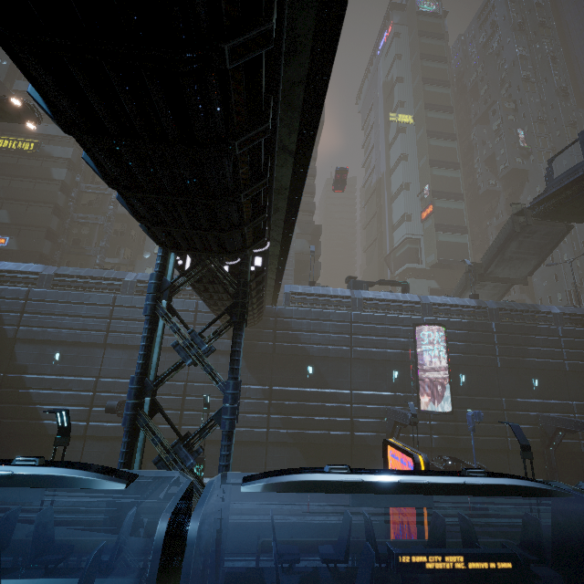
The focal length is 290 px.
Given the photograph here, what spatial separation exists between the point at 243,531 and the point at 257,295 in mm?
10694

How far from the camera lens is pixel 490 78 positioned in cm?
5834

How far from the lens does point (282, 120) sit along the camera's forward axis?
6.16 m

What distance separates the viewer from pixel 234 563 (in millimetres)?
10977

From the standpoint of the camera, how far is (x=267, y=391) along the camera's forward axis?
829 inches

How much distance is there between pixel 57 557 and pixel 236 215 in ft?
23.4

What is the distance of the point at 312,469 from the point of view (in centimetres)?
560

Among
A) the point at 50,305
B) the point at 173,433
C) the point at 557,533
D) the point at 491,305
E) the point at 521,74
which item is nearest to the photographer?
the point at 557,533

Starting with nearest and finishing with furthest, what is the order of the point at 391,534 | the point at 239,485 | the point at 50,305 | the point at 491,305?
1. the point at 391,534
2. the point at 239,485
3. the point at 50,305
4. the point at 491,305

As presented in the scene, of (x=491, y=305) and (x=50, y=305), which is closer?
(x=50, y=305)

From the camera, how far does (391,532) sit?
991 cm

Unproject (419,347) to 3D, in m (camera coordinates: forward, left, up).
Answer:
(23.08, -10.06, -4.36)

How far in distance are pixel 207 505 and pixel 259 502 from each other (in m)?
13.6

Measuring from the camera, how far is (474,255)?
200 ft

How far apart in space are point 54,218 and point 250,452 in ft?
109

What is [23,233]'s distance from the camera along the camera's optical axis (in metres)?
32.2

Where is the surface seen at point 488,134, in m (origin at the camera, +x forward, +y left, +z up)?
(58.41, -39.33, 31.48)

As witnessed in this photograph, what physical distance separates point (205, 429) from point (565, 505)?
9031 millimetres

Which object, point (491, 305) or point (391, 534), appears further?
point (491, 305)

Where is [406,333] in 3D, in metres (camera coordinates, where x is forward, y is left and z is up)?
(23.27, -9.12, -3.31)

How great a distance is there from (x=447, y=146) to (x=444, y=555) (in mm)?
59950

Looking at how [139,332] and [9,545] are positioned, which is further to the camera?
[139,332]

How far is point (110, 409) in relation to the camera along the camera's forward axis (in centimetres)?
1652
